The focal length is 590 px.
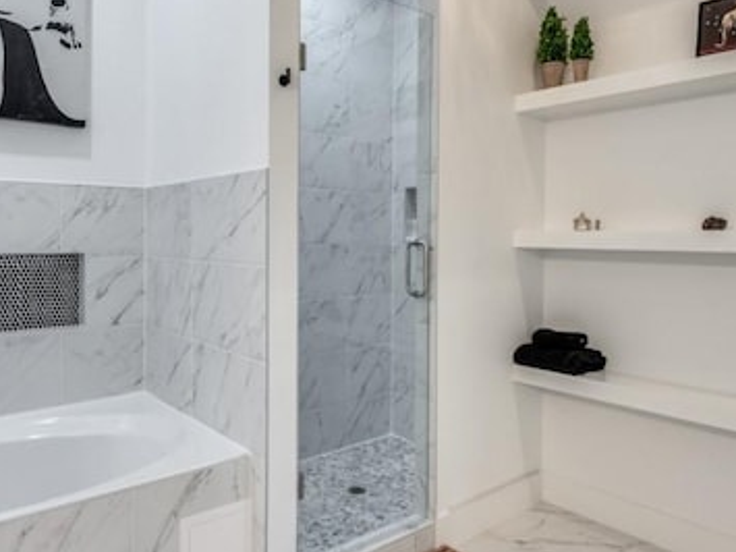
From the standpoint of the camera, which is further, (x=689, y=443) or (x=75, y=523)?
(x=689, y=443)

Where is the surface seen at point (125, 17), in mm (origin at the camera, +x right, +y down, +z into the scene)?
(-1012, -1075, 2335)

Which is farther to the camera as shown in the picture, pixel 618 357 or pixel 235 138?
pixel 618 357

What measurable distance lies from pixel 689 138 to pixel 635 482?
1329mm

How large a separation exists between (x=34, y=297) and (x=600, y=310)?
7.41 feet

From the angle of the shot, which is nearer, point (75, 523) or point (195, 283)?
point (75, 523)

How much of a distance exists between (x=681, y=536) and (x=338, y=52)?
7.17 feet

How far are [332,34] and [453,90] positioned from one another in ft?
1.64

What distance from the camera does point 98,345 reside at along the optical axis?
2.35 metres

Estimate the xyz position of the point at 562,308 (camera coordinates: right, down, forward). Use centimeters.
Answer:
(83, 13, 262)

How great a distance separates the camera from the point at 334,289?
2361 mm

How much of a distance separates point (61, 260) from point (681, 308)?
7.82 ft

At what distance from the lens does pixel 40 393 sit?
2213 millimetres

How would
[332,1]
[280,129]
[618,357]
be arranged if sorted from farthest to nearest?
[618,357]
[332,1]
[280,129]

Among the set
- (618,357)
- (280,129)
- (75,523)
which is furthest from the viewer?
(618,357)

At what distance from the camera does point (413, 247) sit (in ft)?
7.45

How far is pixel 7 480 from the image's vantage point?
2.03m

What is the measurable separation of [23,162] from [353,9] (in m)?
1.37

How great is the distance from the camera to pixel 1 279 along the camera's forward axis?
2110mm

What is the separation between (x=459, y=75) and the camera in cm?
226

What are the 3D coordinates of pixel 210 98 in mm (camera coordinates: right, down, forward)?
(-555, -622, 1997)

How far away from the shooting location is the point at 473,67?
2313 mm

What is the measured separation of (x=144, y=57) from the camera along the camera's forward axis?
7.86 ft
